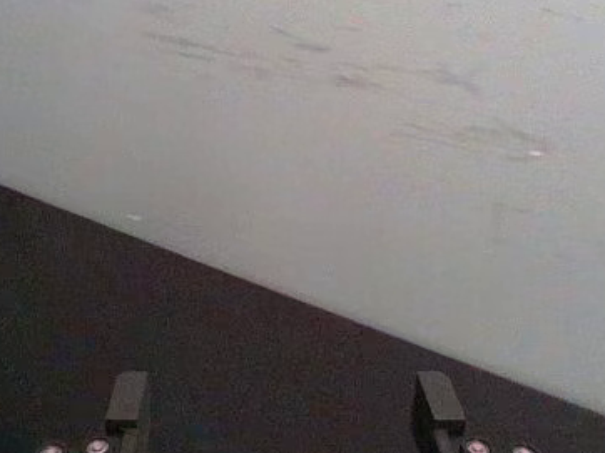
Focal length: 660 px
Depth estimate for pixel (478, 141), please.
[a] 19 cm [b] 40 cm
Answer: b
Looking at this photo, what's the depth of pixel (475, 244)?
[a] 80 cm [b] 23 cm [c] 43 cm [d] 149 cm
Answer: c
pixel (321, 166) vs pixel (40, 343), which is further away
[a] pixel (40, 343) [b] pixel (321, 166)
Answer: b
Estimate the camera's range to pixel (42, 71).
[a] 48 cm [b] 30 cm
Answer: a
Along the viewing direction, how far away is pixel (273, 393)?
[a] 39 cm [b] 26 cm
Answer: a
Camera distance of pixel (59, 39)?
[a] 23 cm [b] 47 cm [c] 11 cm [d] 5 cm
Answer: b
